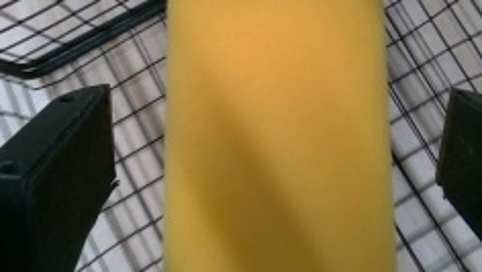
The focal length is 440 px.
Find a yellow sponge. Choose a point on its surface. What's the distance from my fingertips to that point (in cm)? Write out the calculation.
Where the fingertips would meet: at (266, 111), depth ~ 11.2 cm
Yellow sponge: at (278, 232), depth ~ 12.7 cm
Forward = object depth - fingertip depth = 12.7 - 11.2 = 1.5 cm
Right of the fingertips ~ 0.5 cm
Down from the fingertips ~ 3.6 cm
Distance = sqrt(forward**2 + right**2 + down**2) = sqrt(1.5**2 + 0.5**2 + 3.6**2) = 3.9 cm
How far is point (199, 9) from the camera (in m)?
0.14
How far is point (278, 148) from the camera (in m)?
0.13
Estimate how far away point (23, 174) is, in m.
0.06
